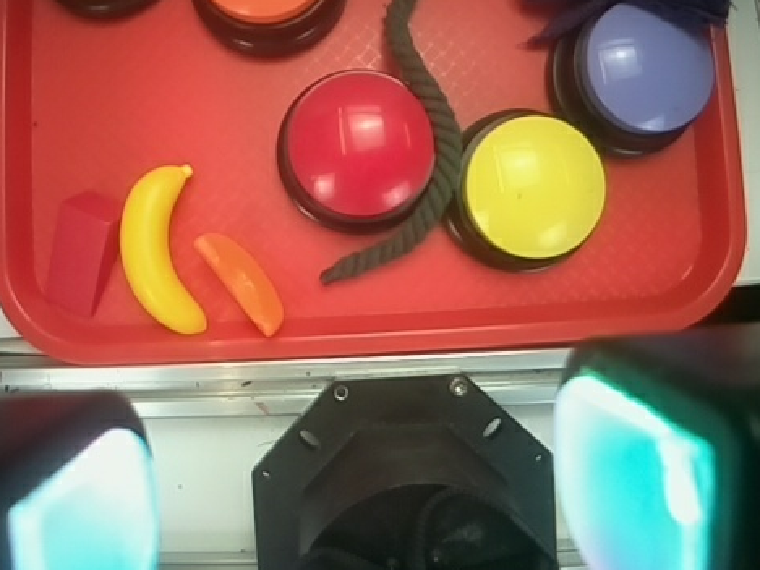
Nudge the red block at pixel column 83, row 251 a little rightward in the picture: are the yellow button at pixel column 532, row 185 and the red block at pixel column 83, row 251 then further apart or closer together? Closer together.
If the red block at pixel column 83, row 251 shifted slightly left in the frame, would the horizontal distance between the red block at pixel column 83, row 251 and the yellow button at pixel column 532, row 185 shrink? No.
